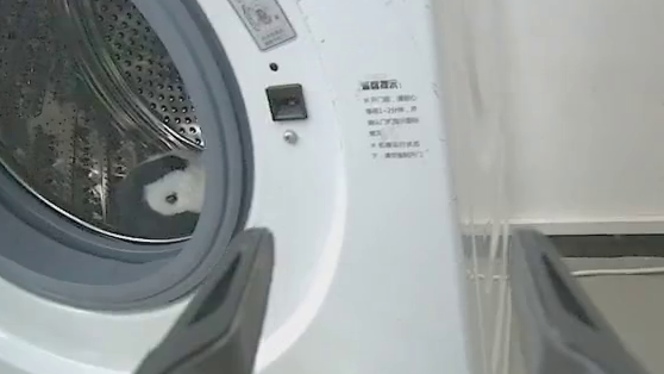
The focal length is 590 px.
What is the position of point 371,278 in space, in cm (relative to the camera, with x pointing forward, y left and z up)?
(37.2, -2.5, -5.8)

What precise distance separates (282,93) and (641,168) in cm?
67.4

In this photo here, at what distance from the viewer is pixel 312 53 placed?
1.095ft

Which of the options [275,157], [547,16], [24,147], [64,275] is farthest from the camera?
[547,16]

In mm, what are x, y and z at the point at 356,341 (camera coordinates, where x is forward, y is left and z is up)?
(403, -17, -107)

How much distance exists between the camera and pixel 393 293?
373 millimetres

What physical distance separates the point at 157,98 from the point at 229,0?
33.2 centimetres

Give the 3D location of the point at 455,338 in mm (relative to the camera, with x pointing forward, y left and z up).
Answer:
(376, -81, -100)

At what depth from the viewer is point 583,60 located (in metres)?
0.786

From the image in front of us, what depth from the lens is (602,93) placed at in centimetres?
79.5

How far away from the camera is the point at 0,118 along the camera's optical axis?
0.576m

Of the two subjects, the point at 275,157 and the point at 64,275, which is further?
the point at 64,275

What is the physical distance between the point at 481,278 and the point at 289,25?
0.753 ft

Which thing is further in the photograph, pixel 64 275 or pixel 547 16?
pixel 547 16

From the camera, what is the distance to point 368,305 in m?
0.384

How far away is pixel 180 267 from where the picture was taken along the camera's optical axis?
446mm

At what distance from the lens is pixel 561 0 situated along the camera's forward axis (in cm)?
76.4

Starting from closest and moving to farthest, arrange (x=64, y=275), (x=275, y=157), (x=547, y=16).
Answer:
(x=275, y=157) → (x=64, y=275) → (x=547, y=16)

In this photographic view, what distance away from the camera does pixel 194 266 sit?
1.446 feet

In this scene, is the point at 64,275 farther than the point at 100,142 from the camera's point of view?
No

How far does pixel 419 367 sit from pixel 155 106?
1.353ft

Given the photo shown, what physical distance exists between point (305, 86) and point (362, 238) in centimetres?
9.8

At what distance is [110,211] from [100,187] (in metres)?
0.029
